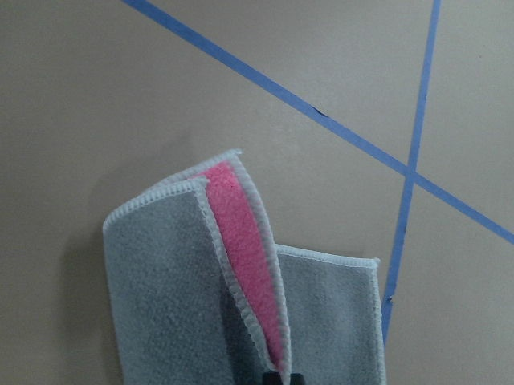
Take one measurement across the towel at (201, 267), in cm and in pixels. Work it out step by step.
Physical size: about 16.6 cm
Edges: (106, 268), (376, 267)
Size in the image = sqrt((376 - 106)^2 + (268 - 267)^2) = 270 px
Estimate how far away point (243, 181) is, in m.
0.19
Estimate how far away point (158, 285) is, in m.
0.18
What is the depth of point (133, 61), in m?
0.22
